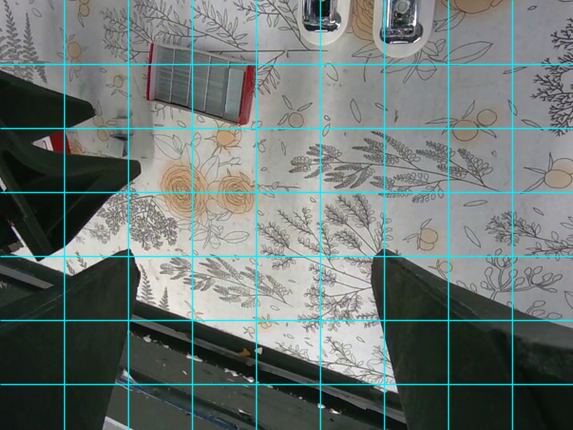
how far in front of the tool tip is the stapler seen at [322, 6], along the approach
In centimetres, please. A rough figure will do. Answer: 12cm
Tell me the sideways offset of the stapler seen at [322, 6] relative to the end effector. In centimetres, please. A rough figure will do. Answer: right 3cm
